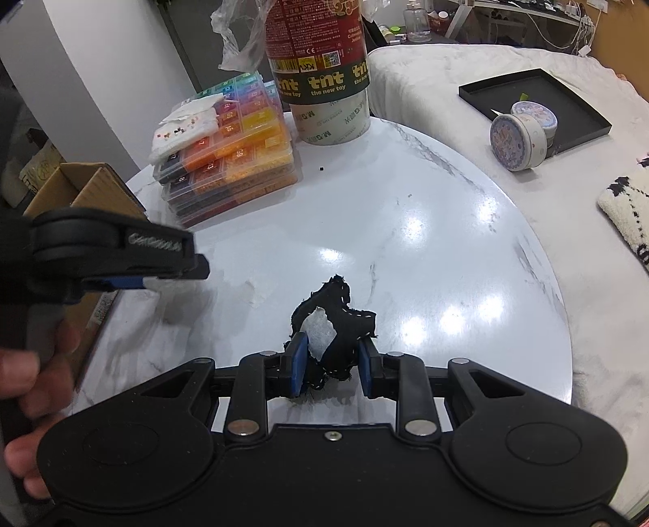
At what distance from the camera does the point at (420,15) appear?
~100.1cm
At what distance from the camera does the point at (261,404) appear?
~6.7cm
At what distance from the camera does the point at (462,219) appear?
~22.3cm
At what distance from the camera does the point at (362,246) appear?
~22.7cm
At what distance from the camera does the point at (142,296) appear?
~23.9cm
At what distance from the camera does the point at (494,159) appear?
~60.3cm
